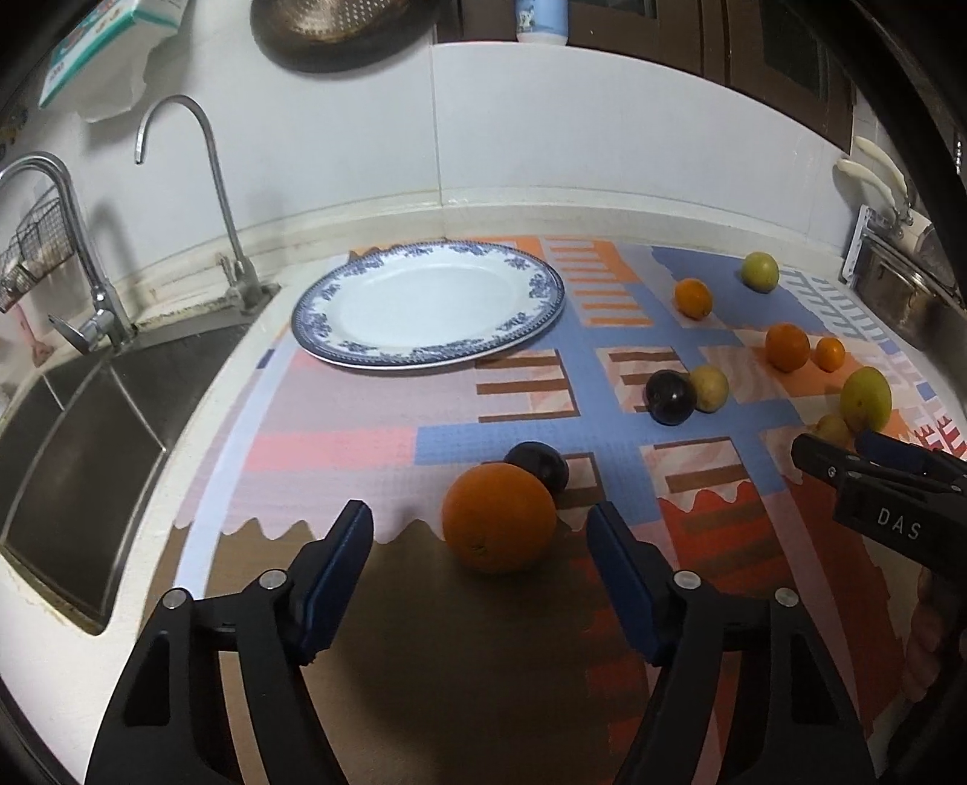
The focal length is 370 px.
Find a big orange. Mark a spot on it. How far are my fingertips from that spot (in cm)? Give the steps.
Where the fingertips would meet: at (478, 506), depth ≈ 13.1 cm
Big orange: at (499, 517), depth ≈ 11.4 cm
Ahead = object depth − fingertip depth = 11.4 − 13.1 = -1.7 cm
Right of the fingertips ≈ 0.7 cm
Down from the fingertips ≈ -0.1 cm
Total distance = √(ahead² + right² + down²) = √((-1.7)² + 0.7² + (-0.1)²) = 1.8 cm
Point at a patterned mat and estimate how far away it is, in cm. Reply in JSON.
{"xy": [339, 447], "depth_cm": 18.2}
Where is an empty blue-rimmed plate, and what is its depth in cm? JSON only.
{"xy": [547, 284], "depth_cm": 28.0}
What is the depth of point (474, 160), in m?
0.348
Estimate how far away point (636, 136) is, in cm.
32.0
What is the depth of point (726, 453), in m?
0.167
